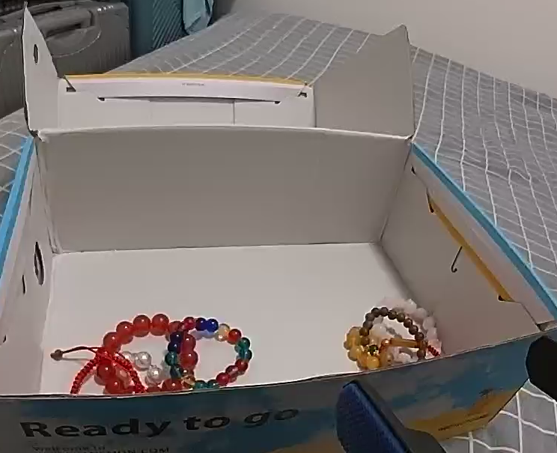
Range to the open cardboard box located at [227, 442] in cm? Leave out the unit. 21.0
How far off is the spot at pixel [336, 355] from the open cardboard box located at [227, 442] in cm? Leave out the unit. 15.9
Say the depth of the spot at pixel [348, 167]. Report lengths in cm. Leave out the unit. 42.3
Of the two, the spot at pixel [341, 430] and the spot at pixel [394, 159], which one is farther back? spot at pixel [394, 159]
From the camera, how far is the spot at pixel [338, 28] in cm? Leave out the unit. 132.4
